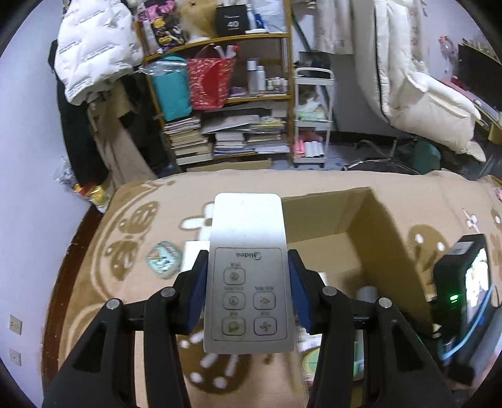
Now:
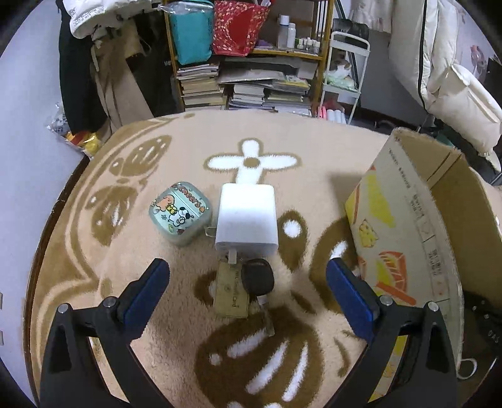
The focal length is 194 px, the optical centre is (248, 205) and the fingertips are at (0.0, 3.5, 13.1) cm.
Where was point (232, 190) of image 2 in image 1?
[193, 246]
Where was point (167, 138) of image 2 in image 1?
[156, 203]
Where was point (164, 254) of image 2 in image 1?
[159, 284]
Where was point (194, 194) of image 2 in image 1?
[171, 248]
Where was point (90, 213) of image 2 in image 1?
[108, 259]
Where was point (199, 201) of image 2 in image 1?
[174, 252]
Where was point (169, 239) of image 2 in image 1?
[159, 276]
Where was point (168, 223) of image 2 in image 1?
[157, 266]
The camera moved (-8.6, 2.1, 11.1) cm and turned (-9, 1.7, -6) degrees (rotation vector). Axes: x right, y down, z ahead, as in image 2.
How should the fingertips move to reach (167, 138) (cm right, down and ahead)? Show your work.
In image 1: (156, 203)
Lens distortion: too large to triangulate
Depth ≈ 28.8 cm
Right of the camera ≈ -13.5 cm
Down from the camera ≈ -11.1 cm
From the fingertips = (right, down, depth) - fingertips = (-13.5, -11.1, 28.8) - (0.0, 3.5, 13.1) = (-13.5, -14.6, 15.7) cm
Is that point where the fingertips would close? no
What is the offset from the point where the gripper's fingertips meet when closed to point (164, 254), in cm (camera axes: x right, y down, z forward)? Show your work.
In image 1: (159, 284)
Lens distortion: too large to triangulate
Depth ≈ 17.5 cm
Right of the camera ≈ -8.3 cm
Down from the camera ≈ 4.9 cm
From the fingertips = (right, down, depth) - fingertips = (-8.3, 4.9, 17.5) - (0.0, 3.5, 13.1) = (-8.3, 1.4, 4.4) cm
Is that point where the fingertips would close? no
